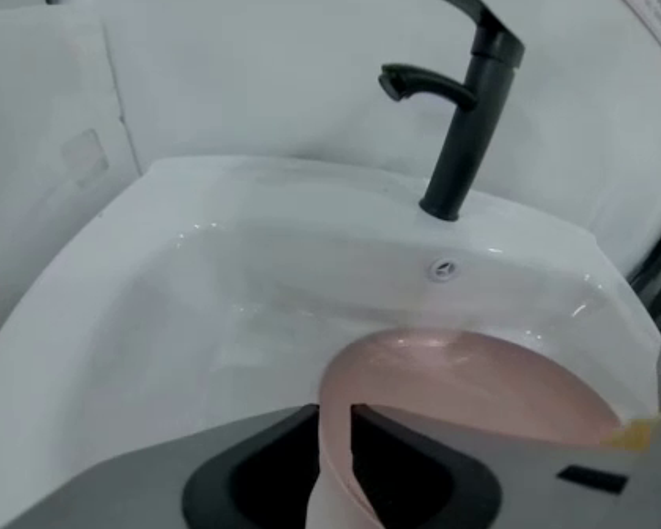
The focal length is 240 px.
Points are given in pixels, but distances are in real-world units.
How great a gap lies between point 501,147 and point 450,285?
0.673 ft

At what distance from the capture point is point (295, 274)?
0.810 feet

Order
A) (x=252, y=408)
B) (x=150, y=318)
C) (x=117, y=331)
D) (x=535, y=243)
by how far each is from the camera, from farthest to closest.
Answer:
(x=535, y=243) > (x=252, y=408) > (x=150, y=318) > (x=117, y=331)

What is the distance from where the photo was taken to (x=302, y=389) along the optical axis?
0.213m

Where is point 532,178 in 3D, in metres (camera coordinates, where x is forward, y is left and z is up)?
(0.283, -0.295, 0.133)

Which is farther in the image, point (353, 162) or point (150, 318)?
point (353, 162)

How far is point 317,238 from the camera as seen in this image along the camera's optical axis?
0.743ft

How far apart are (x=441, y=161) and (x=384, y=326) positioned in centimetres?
19.0

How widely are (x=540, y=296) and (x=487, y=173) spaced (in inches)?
7.04

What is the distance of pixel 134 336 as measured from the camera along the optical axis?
13.4 centimetres

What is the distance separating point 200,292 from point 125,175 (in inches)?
8.91

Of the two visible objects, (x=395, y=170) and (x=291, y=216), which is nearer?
(x=291, y=216)

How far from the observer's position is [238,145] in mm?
283

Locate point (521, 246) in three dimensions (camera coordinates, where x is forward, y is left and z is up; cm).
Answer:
(23.4, -22.1, 2.6)

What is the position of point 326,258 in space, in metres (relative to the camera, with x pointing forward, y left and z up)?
(0.237, 0.004, 0.006)

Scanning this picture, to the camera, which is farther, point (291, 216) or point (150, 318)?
point (291, 216)

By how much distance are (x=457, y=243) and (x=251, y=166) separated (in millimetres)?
247

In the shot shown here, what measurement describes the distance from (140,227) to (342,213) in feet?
0.634

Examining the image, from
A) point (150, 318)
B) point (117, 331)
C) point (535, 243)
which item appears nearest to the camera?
point (117, 331)

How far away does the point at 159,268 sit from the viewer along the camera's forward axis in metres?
0.168

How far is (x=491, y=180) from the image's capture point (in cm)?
29.4

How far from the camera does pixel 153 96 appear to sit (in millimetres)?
231

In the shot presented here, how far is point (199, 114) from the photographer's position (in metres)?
0.253
